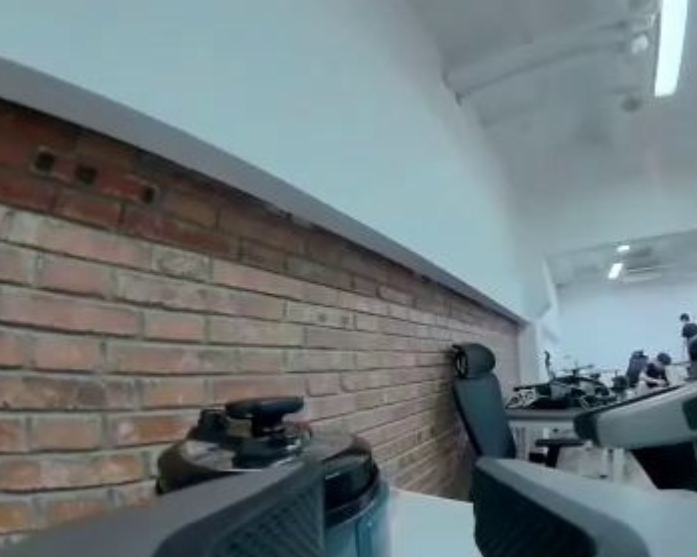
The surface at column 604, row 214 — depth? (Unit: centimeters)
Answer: 230.3
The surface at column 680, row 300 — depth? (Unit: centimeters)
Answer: 354.3
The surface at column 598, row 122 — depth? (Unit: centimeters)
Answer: 212.7
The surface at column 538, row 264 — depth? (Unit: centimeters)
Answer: 264.0
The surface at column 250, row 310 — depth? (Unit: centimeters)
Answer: 64.1
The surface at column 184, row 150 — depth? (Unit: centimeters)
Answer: 49.8
